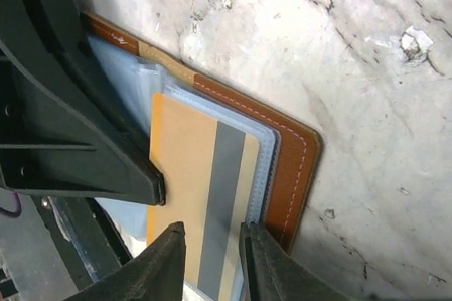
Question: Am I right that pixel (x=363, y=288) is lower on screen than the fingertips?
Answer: Yes.

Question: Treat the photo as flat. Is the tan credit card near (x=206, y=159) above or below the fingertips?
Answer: The tan credit card near (x=206, y=159) appears above the fingertips in the photo.

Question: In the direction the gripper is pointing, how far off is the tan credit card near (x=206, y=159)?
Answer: About 2.5 cm along the axis.

